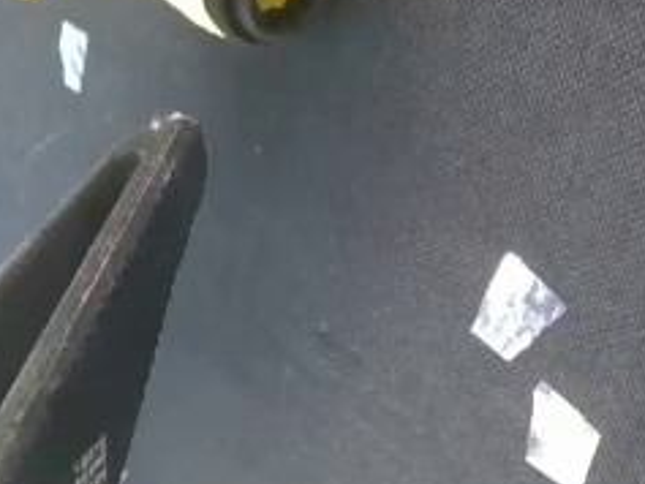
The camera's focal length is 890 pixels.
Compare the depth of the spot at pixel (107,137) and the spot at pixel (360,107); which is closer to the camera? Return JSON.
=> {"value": "spot at pixel (360,107)"}
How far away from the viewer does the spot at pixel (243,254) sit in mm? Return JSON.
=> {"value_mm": 303}
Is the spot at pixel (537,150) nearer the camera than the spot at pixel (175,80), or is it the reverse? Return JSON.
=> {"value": "spot at pixel (537,150)"}
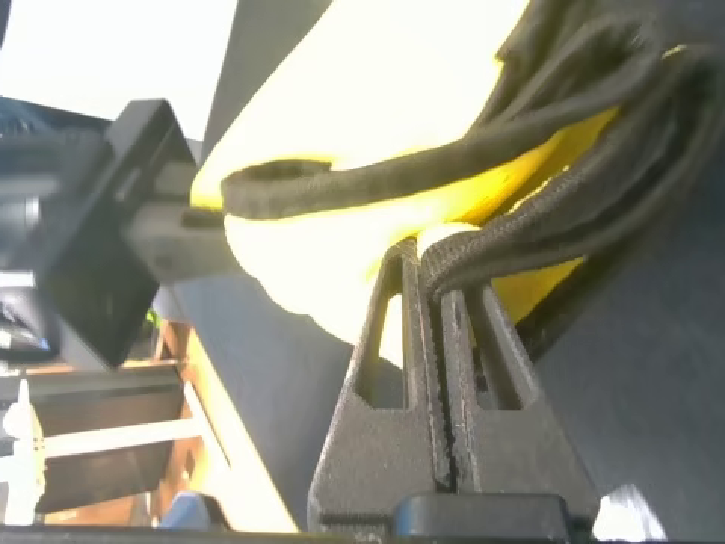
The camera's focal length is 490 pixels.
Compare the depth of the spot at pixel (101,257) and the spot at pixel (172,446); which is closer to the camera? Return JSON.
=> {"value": "spot at pixel (101,257)"}
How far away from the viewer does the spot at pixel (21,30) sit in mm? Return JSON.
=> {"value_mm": 468}
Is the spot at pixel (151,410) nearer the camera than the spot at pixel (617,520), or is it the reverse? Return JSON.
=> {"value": "spot at pixel (617,520)"}
